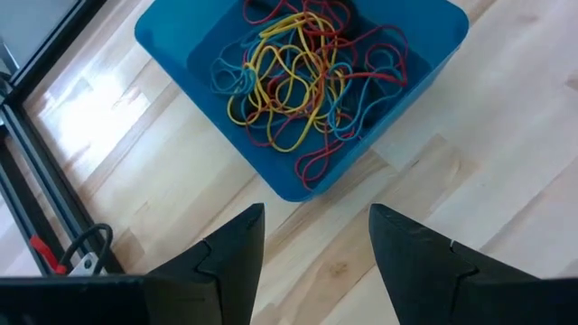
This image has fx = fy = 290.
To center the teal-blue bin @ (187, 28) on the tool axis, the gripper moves 13.0 cm to the left and 8.9 cm up.
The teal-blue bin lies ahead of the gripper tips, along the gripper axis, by 26.9 cm.
